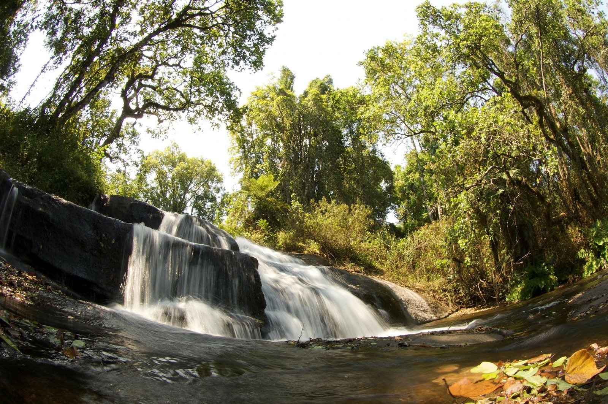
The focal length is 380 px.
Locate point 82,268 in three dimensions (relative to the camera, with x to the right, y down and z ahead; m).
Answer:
(-3.92, 1.18, 6.75)

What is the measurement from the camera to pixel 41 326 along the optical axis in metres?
3.17

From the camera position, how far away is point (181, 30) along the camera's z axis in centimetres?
1778

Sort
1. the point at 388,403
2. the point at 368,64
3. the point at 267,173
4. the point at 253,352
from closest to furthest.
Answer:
the point at 388,403, the point at 253,352, the point at 368,64, the point at 267,173

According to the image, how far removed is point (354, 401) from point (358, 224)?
50.6ft

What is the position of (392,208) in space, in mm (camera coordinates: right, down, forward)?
(8985, 693, 38625)

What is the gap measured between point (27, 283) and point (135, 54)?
14617mm

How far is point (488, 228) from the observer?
446 inches

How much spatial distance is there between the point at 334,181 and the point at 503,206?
20.1 metres

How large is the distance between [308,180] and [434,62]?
50.0 ft

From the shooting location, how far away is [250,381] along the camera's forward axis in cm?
309

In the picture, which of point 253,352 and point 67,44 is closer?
point 253,352

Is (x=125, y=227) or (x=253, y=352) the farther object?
(x=125, y=227)

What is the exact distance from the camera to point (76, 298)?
16.8 ft

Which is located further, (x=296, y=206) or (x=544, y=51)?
(x=296, y=206)

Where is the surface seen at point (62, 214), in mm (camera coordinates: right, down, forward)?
(-4306, 231, 6812)

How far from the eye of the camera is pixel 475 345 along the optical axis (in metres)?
4.85

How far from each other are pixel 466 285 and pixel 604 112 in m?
10.7

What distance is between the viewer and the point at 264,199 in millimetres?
20094

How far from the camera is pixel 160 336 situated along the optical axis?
14.6 ft

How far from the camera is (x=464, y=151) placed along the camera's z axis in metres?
11.5

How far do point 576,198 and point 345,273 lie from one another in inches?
291

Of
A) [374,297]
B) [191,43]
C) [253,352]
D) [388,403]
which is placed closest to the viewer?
[388,403]
